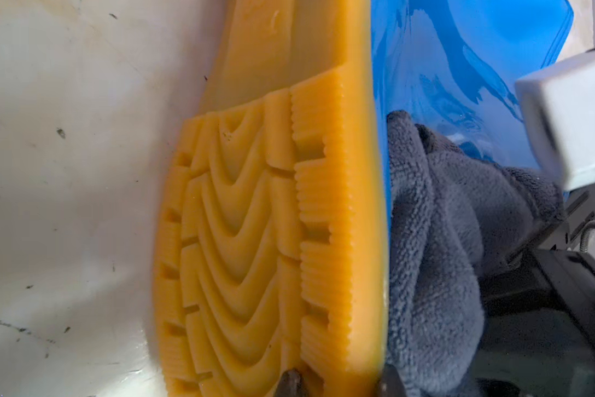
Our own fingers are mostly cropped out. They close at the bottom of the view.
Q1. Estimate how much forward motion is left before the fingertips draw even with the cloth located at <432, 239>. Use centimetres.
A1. Approx. 2.7 centimetres

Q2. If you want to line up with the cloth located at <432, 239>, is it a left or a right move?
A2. Right

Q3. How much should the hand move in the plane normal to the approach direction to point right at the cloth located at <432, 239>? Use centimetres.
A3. 3.0 centimetres right / 2.7 centimetres up

